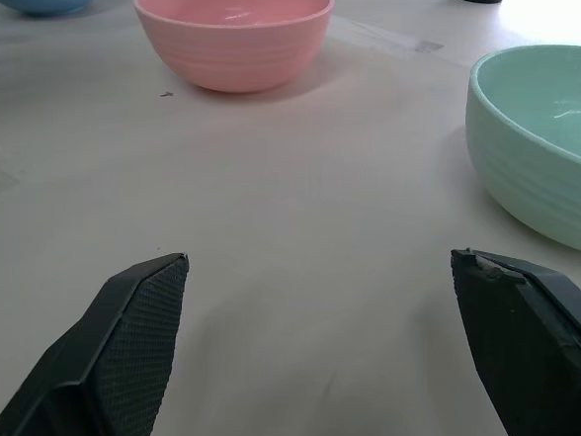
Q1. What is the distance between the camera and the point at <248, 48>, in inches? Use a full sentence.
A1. Measured from the camera, the point at <248, 48> is 8.5 in away.

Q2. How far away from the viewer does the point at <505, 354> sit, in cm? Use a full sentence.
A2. The range from the camera to the point at <505, 354> is 7.7 cm.

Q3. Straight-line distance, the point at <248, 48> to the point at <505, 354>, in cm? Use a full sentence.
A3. The actual distance between the point at <248, 48> and the point at <505, 354> is close to 19.7 cm.

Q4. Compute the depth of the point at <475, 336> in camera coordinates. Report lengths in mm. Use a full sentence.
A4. The distance between the lens and the point at <475, 336> is 89 mm.

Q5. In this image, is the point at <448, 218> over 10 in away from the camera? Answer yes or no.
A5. No

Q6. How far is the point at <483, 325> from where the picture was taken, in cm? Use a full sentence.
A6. The point at <483, 325> is at a depth of 8.6 cm.

